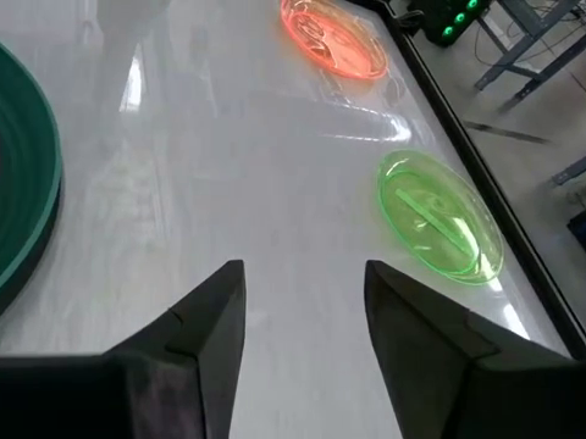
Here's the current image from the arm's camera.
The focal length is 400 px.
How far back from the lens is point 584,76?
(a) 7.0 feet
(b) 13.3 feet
(b) 13.3 feet
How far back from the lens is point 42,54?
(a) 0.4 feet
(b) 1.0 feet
(b) 1.0 feet
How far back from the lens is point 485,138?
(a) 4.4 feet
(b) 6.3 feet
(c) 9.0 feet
(c) 9.0 feet
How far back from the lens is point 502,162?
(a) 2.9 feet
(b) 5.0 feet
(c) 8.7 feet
(c) 8.7 feet
